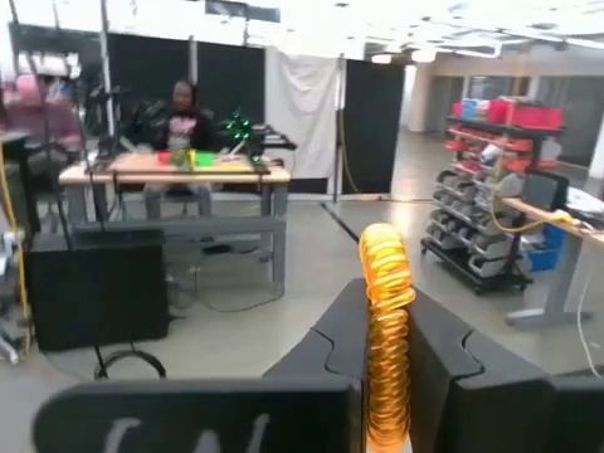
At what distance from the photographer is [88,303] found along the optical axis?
7.072ft

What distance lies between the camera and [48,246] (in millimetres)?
2059

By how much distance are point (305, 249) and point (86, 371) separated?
1.987 m

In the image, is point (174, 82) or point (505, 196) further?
point (174, 82)

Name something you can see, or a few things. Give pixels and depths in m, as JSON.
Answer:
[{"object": "orange keychain", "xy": [386, 330], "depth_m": 0.087}]

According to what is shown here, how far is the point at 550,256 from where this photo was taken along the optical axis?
10.990ft

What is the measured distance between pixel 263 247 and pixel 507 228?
1.849 meters

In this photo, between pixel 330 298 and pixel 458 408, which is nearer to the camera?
pixel 458 408

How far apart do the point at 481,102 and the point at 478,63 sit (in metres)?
2.379

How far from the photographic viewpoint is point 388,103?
4.674 metres

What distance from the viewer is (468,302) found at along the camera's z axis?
2892mm

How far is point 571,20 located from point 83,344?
5941 mm

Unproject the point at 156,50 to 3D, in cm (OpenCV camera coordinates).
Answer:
(-123.2, -150.2, 362.3)

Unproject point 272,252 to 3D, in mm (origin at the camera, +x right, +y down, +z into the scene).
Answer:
(-204, 186, 2968)

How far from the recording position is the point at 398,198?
17.293ft

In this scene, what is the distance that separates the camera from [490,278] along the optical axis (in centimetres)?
298.8

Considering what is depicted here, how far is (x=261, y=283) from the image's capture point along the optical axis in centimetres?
302.3

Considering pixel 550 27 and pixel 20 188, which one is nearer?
pixel 20 188
